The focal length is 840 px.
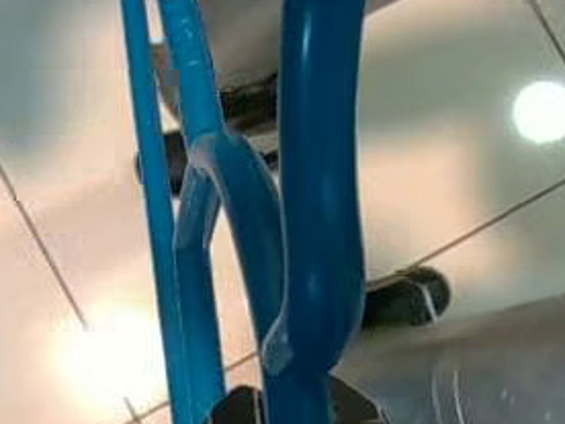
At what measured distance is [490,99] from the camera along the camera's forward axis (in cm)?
78.0

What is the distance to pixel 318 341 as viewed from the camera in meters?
0.069

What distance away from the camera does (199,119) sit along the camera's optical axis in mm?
142

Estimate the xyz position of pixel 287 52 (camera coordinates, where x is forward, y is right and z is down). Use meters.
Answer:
(0.066, 0.000, -0.012)

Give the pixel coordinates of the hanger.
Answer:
(308, 156)

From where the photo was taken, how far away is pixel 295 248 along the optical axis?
0.066m

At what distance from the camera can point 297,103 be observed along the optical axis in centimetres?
6.6

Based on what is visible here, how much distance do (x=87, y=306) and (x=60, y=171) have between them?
0.130 meters

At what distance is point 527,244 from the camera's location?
759 mm

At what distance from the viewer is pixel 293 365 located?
0.230 feet

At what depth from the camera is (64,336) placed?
741 mm

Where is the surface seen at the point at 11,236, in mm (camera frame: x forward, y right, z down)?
(754, -254, 22)
